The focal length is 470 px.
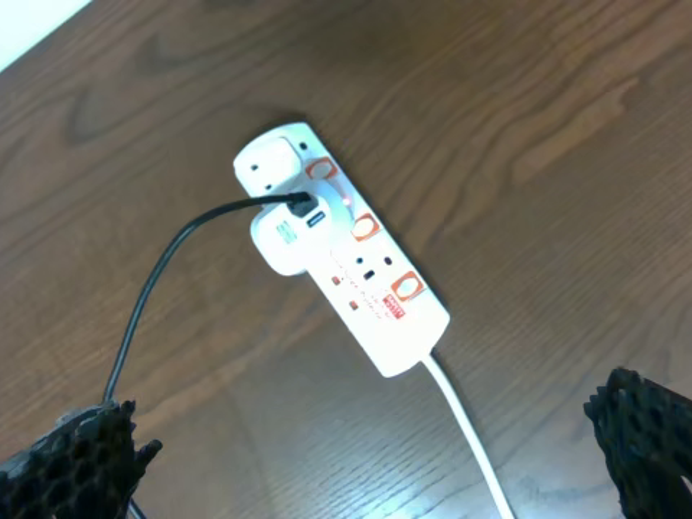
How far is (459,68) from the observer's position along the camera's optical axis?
1.226 feet

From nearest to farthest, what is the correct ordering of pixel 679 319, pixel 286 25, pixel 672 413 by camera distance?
pixel 672 413 → pixel 679 319 → pixel 286 25

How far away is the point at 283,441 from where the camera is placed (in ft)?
1.217

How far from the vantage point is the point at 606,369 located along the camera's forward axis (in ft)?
1.134

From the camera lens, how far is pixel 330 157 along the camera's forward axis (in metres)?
0.361

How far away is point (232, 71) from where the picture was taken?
0.395m

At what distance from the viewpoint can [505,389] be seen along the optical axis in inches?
13.91

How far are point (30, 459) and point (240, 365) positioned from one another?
31.4cm

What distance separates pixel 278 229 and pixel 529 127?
0.694ft

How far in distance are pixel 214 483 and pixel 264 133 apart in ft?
0.946

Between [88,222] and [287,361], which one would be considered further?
[88,222]

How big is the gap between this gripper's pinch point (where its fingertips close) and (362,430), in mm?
287

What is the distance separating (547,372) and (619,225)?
124mm

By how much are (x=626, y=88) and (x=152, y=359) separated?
43.6 cm

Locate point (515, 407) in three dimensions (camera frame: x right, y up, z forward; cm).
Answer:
(12.8, -11.1, 35.2)

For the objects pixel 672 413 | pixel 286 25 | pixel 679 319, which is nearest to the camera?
pixel 672 413

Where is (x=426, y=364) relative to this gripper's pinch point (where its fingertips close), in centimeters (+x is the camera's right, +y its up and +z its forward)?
(6.1, -4.5, 26.1)

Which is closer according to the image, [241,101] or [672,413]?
[672,413]

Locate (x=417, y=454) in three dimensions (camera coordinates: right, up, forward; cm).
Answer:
(5.5, -15.0, 35.8)

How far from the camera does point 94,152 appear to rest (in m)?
0.406

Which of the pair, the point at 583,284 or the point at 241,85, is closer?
the point at 583,284

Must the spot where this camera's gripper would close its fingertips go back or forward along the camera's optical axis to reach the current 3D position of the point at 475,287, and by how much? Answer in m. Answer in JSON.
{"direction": "forward", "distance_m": 0.266}

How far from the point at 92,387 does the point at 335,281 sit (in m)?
0.229

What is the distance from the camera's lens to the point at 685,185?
347 mm

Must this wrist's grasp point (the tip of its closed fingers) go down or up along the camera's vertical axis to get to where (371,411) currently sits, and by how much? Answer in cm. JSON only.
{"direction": "down", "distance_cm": 8.4}

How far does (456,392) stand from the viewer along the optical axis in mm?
357

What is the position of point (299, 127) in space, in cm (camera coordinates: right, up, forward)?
(-3.7, 10.3, 36.5)
